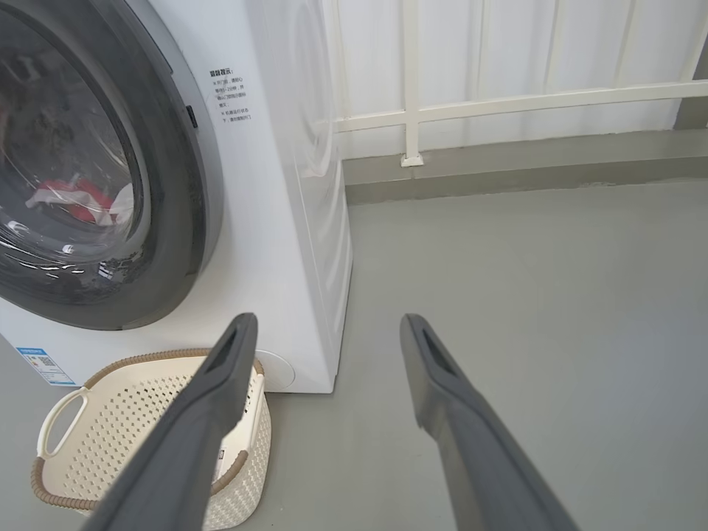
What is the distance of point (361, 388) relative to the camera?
0.615 m

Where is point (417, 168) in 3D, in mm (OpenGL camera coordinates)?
(191, 299, -1139)

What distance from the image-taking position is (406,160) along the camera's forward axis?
1143 mm

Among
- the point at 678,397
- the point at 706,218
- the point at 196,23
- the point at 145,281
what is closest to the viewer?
the point at 196,23

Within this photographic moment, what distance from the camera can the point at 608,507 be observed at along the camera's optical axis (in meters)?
0.445

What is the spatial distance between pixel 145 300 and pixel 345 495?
0.365 meters

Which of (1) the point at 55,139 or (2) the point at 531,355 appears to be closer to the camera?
(1) the point at 55,139

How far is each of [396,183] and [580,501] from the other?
84.8 centimetres

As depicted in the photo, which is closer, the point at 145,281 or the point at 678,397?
the point at 145,281

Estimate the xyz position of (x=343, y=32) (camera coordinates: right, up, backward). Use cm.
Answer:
(-3.0, 65.5, -100.4)

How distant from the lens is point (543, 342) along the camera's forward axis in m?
0.652

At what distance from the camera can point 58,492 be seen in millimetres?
415

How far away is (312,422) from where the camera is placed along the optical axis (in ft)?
1.872

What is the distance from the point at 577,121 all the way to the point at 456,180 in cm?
43.5

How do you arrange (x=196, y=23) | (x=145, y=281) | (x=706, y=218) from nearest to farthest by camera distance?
(x=196, y=23), (x=145, y=281), (x=706, y=218)

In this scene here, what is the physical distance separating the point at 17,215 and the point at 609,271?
1.042m

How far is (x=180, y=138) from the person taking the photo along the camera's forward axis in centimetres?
31.2

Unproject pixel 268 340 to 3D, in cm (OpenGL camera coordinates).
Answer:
(-12.5, -11.0, -52.1)

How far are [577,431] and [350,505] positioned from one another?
327mm

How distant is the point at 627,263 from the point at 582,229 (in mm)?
141

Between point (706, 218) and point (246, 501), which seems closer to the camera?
point (246, 501)

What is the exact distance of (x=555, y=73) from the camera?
1035 mm

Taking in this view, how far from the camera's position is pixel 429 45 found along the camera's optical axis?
1.014m
